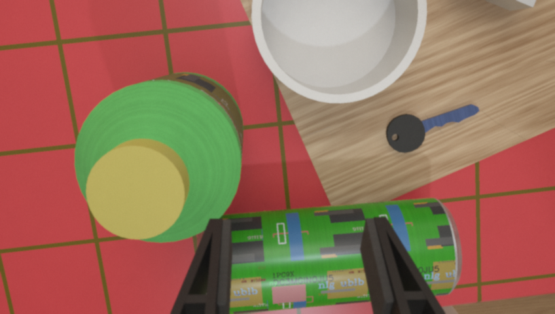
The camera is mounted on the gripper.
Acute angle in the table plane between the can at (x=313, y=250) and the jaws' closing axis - 4 deg
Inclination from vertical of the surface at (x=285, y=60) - 90 deg
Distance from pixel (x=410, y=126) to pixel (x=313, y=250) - 4 in
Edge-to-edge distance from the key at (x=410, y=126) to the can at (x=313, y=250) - 1 in
